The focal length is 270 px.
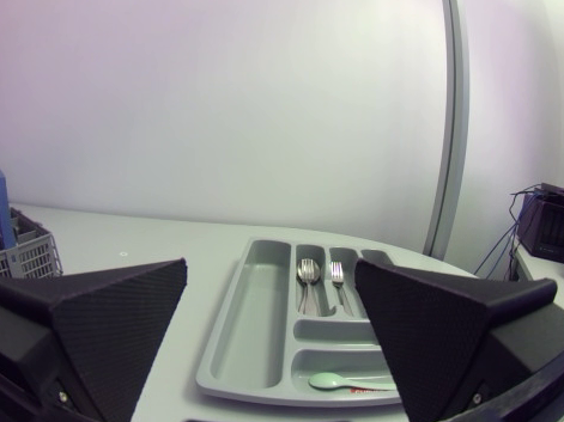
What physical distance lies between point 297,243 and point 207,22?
672 mm

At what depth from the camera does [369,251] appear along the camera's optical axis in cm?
53.1

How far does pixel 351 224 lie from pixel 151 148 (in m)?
0.667

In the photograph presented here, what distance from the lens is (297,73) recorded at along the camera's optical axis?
0.722 metres

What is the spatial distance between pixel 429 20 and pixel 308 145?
0.694 metres

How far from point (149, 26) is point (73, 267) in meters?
0.699

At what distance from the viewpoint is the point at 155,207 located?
76.6cm

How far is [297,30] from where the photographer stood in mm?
682

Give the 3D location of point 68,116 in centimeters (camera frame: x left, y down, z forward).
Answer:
(68.7, -29.6, 64.0)

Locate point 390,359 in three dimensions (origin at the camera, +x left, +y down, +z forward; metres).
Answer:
(-0.035, 0.048, 0.073)

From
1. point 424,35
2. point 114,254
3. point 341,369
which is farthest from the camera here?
point 424,35

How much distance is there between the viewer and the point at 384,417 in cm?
20.8

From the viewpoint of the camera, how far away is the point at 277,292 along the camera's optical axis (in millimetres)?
452

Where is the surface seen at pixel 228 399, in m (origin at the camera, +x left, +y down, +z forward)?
(0.053, 0.196, 0.227)

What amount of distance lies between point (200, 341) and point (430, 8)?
1206mm

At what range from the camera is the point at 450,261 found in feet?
3.127

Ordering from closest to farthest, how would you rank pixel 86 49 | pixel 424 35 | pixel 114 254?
pixel 114 254 → pixel 86 49 → pixel 424 35

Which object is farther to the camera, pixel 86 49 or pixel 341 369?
pixel 86 49

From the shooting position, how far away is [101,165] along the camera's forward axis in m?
0.704

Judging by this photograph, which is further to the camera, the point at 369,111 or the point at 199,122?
the point at 369,111

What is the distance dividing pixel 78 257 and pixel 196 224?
1.194 feet

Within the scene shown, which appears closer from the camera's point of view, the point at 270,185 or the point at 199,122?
the point at 199,122

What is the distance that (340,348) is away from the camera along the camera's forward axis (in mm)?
272
